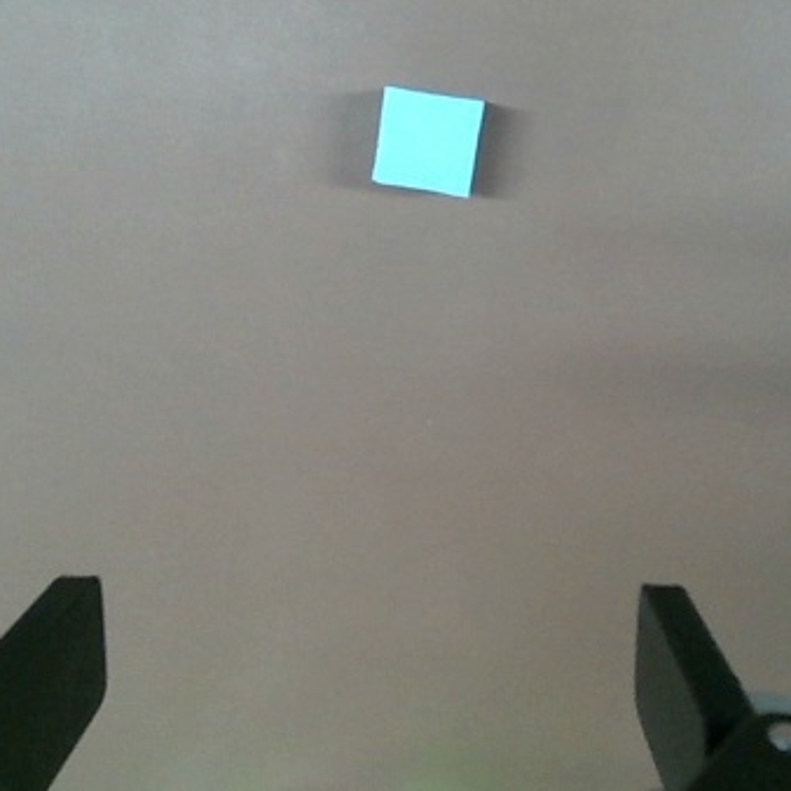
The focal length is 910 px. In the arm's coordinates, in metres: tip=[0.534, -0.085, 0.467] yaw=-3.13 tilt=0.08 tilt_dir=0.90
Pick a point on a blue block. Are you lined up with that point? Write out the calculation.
Blue block: pixel (429, 132)
Spot straight below the gripper: (448, 281)
Error right in the image ~ -0.008 m
Error up in the image ~ 0.099 m
Image right, in the arm's axes = (cos(yaw), sin(yaw)) = (cos(-3.13), sin(-3.13)) = (-1.000, -0.012)
Image up, in the arm's axes = (-sin(yaw), cos(yaw)) = (0.012, -1.000)
Move = error right * image right + error up * image up = -0.008 * (-1.000, -0.012) + 0.099 * (0.012, -1.000) = (0.009, -0.099) m
New position = tip + move = (0.534, -0.085) + (0.009, -0.099) = (0.543, -0.184) m
Distance to move = sqrt(0.009**2 + (-0.099)**2) = 0.099 m
Lined up (within 0.02 m)? 0.099 >= 0.02, so no
